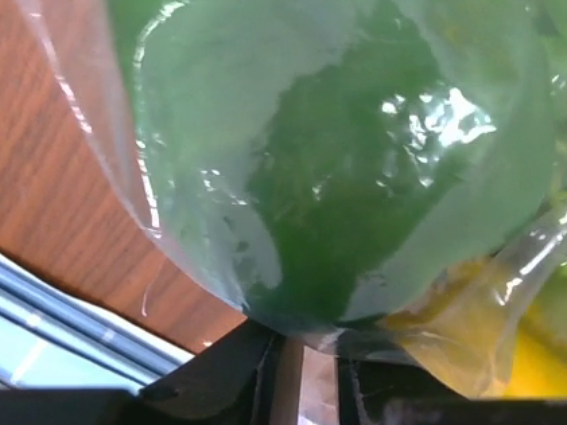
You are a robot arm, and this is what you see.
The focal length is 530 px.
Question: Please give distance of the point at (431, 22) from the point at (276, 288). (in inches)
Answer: 2.4 inches

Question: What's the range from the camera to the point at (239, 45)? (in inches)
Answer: 4.2 inches

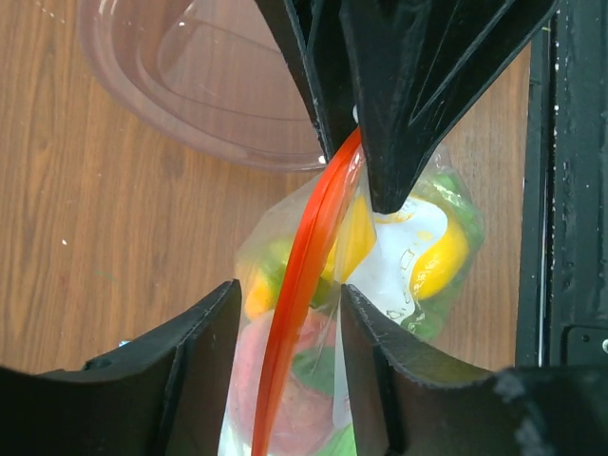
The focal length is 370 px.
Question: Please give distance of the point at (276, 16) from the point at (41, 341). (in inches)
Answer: 18.8 inches

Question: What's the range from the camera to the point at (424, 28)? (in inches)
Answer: 2.9 inches

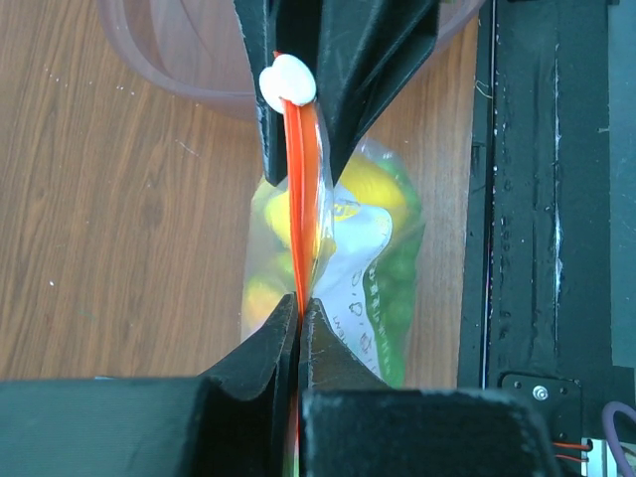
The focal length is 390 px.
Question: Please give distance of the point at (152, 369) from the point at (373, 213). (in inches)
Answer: 15.1 inches

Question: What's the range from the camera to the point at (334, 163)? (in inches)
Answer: 5.3 inches

